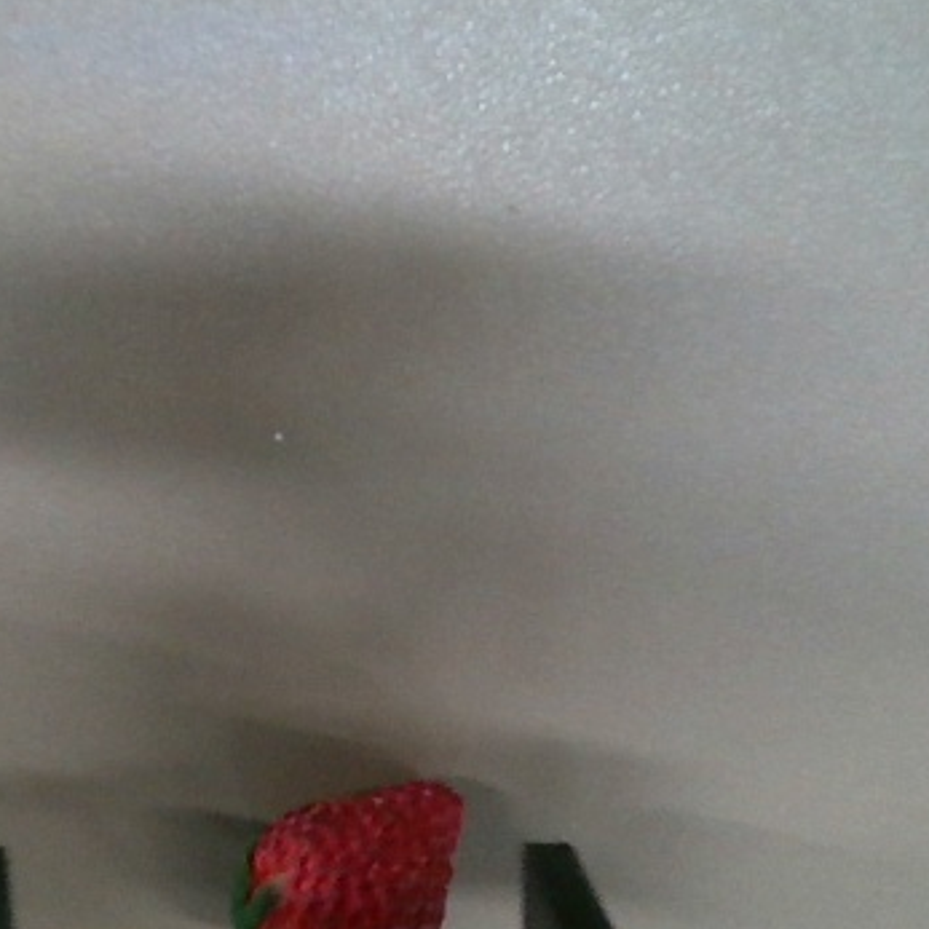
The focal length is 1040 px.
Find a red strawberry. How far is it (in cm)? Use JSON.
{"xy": [344, 884], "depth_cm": 15.4}
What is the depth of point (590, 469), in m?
0.15
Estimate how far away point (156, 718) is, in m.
0.17
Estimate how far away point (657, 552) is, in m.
0.16
